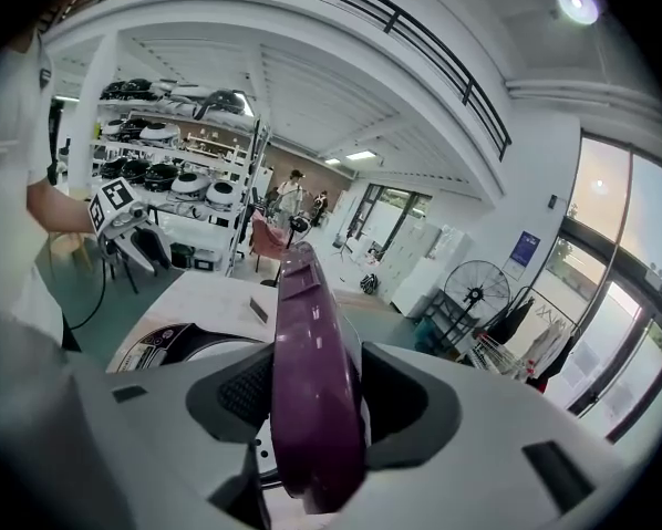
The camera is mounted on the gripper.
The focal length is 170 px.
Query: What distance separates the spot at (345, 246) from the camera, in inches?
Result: 221.2
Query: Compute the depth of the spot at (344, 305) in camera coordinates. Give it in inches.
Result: 97.8
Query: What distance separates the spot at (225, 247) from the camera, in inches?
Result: 58.5
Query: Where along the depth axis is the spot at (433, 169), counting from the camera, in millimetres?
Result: 2880
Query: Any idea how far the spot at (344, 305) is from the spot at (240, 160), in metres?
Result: 6.186
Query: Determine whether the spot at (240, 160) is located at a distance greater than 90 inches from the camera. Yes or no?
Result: yes
